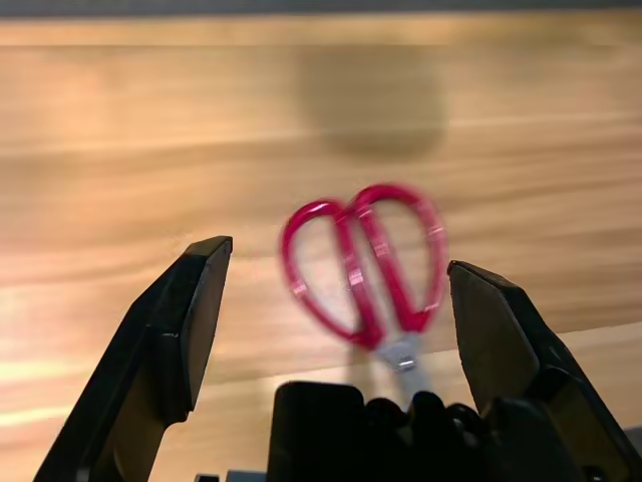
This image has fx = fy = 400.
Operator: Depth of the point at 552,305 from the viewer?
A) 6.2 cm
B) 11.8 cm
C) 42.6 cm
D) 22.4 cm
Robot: D
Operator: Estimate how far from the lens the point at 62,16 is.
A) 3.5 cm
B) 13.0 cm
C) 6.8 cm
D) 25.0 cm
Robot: D
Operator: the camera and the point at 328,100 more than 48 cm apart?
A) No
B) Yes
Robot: A
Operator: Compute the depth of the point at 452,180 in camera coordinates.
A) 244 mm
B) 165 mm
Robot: A
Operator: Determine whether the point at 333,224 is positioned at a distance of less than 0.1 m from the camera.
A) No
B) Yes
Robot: A
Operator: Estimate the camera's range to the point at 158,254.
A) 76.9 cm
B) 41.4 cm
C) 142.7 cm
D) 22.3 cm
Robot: D
